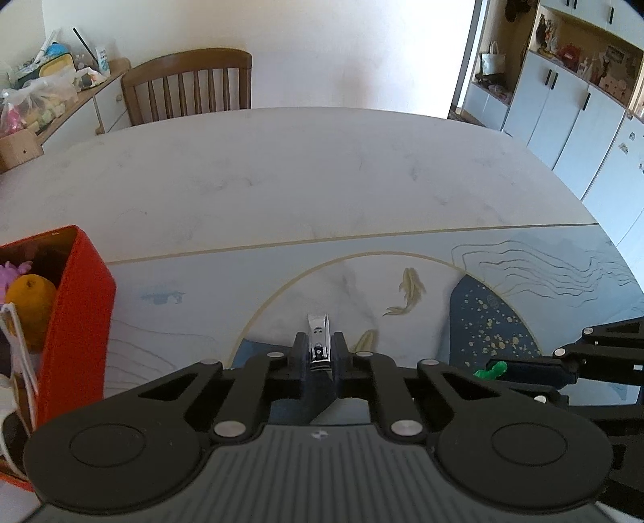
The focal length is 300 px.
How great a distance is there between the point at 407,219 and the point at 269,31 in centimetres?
93.0

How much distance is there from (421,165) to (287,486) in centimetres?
37.6

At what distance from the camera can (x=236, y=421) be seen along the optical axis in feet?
0.203

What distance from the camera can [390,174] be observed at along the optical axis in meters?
0.328

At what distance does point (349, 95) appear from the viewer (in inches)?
40.13

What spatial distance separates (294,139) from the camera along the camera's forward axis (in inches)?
14.36

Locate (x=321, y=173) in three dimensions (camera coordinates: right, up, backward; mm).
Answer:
(4, 102, -317)

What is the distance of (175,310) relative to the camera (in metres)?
0.202

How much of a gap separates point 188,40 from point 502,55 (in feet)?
9.088

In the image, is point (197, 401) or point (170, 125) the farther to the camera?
point (170, 125)

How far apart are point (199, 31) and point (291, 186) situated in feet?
2.936

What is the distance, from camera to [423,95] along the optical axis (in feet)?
3.435

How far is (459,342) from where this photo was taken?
20.0cm

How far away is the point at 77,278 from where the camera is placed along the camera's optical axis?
5.99 inches

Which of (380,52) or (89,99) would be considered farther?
(380,52)

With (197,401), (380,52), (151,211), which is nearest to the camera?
(197,401)

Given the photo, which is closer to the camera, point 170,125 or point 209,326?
point 209,326

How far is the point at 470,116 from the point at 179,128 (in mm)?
2909

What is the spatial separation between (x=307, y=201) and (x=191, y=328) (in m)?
0.160

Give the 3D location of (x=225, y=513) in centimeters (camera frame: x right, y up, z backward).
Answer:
(-1.5, -3.9, -3.4)

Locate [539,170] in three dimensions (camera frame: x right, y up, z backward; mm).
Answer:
(389, 172, -403)

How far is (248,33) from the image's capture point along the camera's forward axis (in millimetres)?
763

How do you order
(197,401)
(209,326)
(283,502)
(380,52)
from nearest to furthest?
(283,502)
(197,401)
(209,326)
(380,52)
